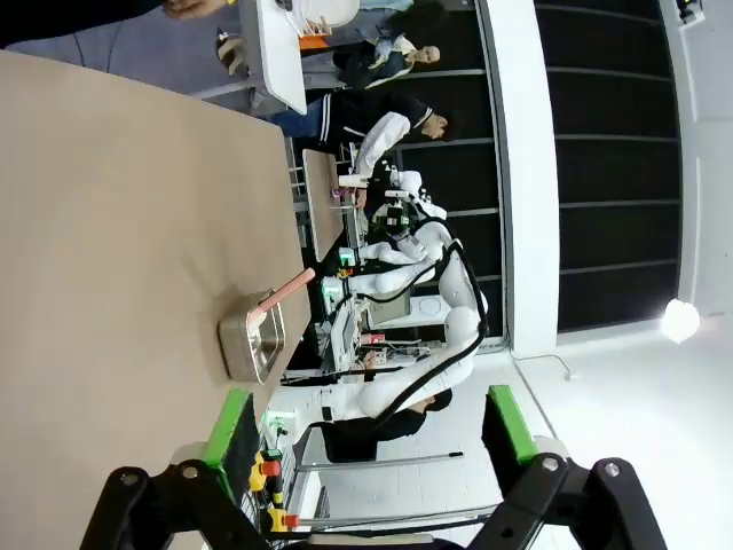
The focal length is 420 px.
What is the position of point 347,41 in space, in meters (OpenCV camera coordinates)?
(-0.132, -1.773, 2.734)

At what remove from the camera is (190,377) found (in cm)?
52.2

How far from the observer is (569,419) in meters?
3.533

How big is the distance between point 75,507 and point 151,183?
0.378m

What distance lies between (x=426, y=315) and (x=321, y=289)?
2929mm

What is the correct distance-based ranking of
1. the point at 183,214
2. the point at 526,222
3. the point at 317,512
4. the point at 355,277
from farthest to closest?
the point at 526,222, the point at 355,277, the point at 317,512, the point at 183,214

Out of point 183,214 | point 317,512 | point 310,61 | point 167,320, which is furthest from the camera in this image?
point 310,61

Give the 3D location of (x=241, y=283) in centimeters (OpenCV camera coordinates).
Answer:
(-22.9, 0.4, 74.5)

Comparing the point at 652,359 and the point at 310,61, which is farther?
the point at 652,359

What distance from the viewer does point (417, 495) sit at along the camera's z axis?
303.1 centimetres

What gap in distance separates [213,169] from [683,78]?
5.436 meters

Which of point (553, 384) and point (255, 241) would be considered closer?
point (255, 241)

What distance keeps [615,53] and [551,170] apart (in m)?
1.729

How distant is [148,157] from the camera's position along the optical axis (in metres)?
0.456

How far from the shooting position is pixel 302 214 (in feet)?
7.711

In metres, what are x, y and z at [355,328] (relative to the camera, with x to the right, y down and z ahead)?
(-0.074, 0.355, 3.119)

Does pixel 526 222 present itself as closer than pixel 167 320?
No

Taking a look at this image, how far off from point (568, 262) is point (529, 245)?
0.653 m

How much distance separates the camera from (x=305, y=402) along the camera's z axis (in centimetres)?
116.1

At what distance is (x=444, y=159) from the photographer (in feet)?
15.246

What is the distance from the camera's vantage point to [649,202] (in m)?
4.310

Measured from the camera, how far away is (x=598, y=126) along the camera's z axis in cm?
410.1

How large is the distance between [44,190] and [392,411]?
97.9cm
